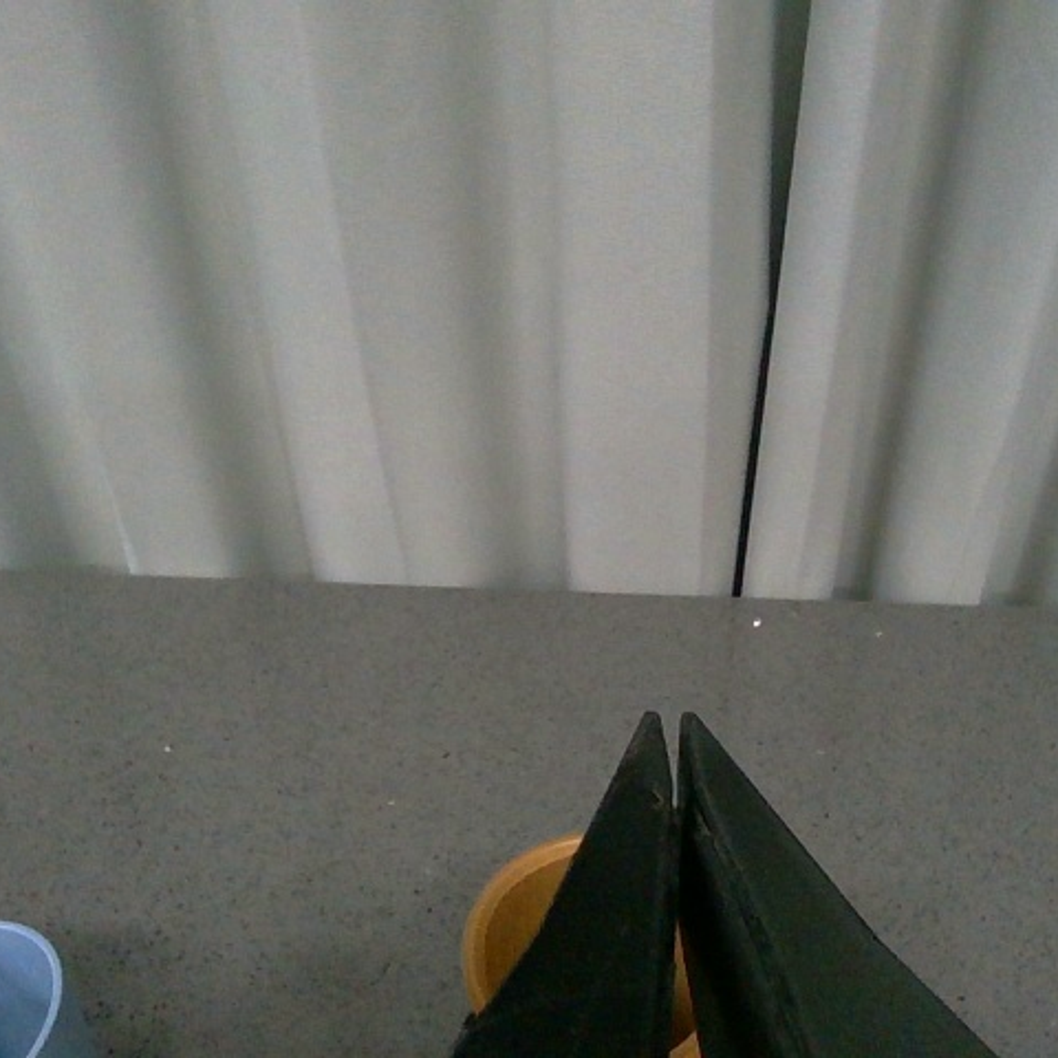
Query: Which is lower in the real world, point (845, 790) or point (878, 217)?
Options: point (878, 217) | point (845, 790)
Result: point (845, 790)
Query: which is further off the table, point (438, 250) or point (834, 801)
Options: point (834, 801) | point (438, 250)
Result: point (438, 250)
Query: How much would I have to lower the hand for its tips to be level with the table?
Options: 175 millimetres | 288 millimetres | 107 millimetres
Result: 288 millimetres
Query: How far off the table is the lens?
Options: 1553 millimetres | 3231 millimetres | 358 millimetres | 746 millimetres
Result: 358 millimetres
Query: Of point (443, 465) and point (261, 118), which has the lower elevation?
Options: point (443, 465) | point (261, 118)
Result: point (443, 465)
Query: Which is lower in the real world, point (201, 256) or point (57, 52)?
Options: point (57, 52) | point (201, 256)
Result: point (201, 256)
